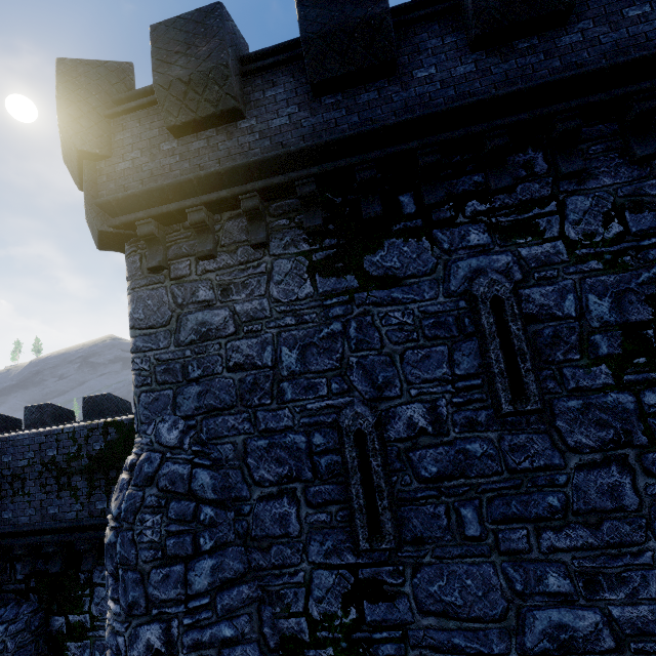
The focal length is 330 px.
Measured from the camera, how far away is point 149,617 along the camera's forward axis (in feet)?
15.4

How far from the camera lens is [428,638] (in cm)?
458

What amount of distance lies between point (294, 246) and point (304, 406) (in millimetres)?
2718

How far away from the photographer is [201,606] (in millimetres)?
4750

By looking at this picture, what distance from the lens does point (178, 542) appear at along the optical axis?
492cm

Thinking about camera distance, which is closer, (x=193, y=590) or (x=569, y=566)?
(x=569, y=566)

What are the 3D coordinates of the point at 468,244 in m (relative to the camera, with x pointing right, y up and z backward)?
(2.22, 1.32, -5.17)

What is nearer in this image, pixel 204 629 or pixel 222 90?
pixel 204 629

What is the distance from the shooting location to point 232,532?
5.18m

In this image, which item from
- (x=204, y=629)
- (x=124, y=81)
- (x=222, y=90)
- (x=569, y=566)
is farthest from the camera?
(x=124, y=81)

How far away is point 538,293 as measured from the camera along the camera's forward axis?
4.89 metres

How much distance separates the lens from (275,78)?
18.5 ft

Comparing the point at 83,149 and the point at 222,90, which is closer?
the point at 222,90

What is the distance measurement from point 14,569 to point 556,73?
55.1ft

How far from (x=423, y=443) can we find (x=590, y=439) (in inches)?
88.2

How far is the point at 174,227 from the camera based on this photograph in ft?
20.3

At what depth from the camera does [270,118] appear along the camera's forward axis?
554cm

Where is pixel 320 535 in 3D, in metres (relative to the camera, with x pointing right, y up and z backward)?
(-0.12, -3.17, -5.01)

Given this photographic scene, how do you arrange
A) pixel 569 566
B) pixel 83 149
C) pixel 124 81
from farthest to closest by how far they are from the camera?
1. pixel 124 81
2. pixel 83 149
3. pixel 569 566

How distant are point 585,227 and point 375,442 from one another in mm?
4495

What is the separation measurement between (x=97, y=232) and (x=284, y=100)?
4.04 m

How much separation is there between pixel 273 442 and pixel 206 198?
14.0ft

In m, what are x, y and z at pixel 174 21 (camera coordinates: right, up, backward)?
(-2.58, 5.16, -5.51)
